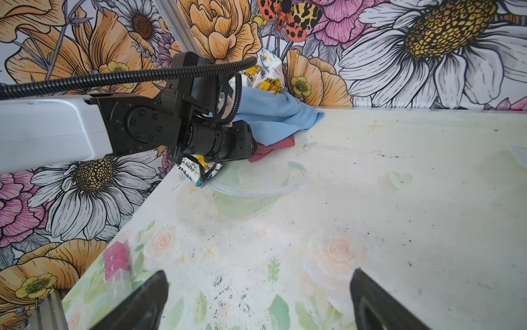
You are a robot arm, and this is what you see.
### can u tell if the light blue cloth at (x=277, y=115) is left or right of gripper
right

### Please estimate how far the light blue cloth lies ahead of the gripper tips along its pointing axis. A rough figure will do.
41 cm

